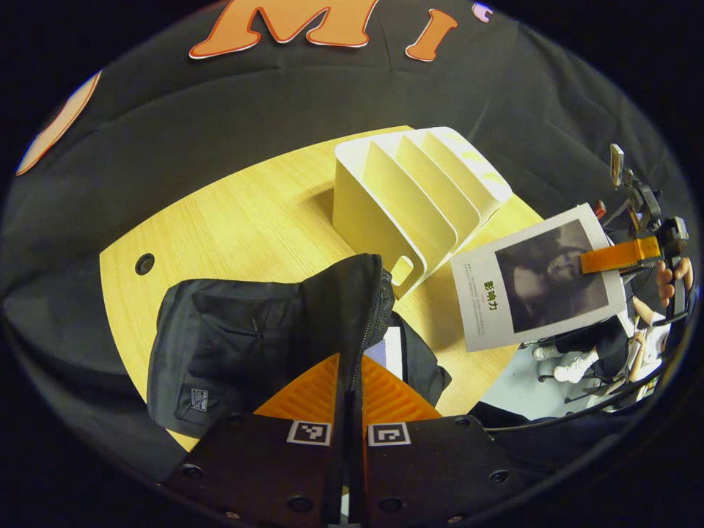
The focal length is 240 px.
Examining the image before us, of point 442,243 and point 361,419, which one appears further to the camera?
point 442,243

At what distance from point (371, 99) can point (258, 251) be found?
57.1cm

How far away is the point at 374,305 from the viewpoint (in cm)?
14.5

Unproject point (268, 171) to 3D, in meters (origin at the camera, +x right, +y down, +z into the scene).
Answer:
(-0.218, -0.275, 0.544)

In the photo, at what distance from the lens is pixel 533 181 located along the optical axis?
83.7 cm

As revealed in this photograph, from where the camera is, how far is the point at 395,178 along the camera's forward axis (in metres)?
0.359

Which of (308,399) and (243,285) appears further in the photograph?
(243,285)

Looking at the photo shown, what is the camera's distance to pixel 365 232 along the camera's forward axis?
14.82 inches

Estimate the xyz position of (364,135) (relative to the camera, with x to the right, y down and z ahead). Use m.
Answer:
(0.042, -0.478, 0.660)

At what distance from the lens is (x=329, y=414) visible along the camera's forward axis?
77mm

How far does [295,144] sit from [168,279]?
504 mm

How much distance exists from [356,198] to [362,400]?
0.307 metres

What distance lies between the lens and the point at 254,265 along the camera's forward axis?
16.05 inches

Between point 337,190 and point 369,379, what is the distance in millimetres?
338

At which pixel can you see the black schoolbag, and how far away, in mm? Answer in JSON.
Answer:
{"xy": [231, 345], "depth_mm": 295}

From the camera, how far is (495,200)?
1.354 feet

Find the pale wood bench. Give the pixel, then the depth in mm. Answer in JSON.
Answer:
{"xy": [231, 220], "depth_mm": 456}

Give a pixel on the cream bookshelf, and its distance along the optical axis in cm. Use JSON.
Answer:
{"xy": [418, 194], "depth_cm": 34.0}

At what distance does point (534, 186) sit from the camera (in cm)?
84.3

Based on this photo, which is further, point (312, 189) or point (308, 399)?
point (312, 189)
